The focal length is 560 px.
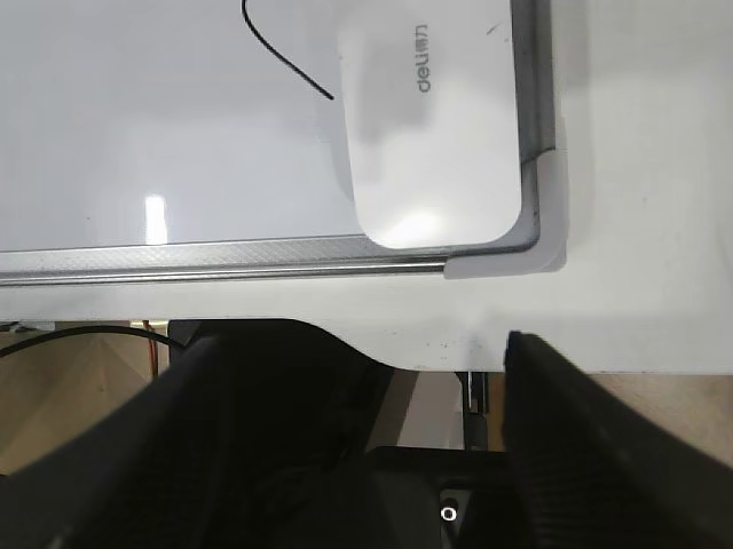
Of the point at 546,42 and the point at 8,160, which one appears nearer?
the point at 546,42

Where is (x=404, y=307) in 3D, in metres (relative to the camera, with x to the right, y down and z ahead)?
(0.016, 0.024, 0.255)

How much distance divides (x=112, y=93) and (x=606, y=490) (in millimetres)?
260

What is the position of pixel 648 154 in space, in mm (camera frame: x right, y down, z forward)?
(111, -39, 225)

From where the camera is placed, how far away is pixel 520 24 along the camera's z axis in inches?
8.57

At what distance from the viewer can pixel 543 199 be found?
0.712 feet

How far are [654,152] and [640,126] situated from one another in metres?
0.012

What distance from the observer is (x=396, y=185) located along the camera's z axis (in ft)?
0.684

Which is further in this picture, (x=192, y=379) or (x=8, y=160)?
(x=8, y=160)

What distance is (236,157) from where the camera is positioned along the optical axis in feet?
0.829

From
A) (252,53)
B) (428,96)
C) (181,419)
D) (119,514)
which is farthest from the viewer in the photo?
(252,53)

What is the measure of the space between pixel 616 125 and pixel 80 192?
9.56 inches

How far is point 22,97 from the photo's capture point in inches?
10.72

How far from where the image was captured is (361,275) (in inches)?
9.69

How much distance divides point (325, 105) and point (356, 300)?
0.288 ft

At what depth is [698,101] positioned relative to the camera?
219mm

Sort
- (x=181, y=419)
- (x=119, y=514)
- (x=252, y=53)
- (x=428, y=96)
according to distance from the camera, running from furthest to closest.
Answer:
(x=252, y=53)
(x=428, y=96)
(x=181, y=419)
(x=119, y=514)

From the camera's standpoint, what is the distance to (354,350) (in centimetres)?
27.4

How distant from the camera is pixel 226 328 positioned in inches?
11.02

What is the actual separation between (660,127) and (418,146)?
9.9cm

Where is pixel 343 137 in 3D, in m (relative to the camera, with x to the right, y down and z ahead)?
(-0.011, -0.050, 0.241)

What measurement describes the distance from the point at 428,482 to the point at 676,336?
5.05 inches

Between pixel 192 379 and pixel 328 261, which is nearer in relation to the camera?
pixel 192 379
